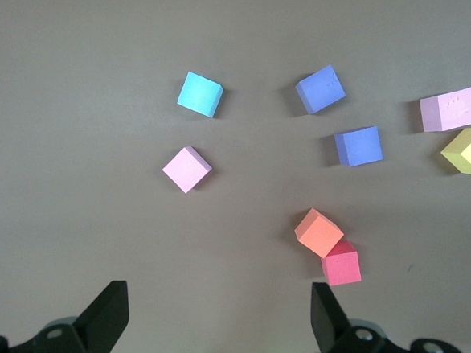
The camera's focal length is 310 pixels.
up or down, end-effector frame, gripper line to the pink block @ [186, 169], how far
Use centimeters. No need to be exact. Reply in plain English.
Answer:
A correction of 5 centimeters up.
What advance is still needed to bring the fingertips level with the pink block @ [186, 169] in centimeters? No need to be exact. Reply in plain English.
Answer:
Close to 41 centimeters.
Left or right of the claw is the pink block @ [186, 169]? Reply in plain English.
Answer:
Easy: left.
